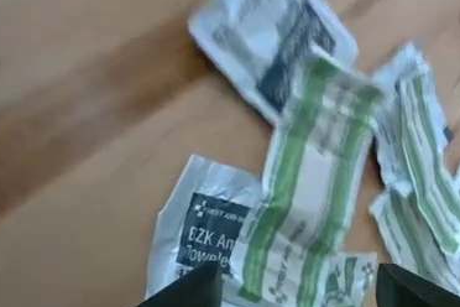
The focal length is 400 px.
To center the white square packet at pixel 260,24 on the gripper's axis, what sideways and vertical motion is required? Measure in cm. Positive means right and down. [-1.0, -6.7]
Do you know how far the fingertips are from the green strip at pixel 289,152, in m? 0.040
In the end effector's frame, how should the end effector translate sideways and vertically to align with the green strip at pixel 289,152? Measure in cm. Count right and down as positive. [-0.1, -3.0]
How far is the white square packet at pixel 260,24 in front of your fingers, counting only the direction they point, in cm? 3.2
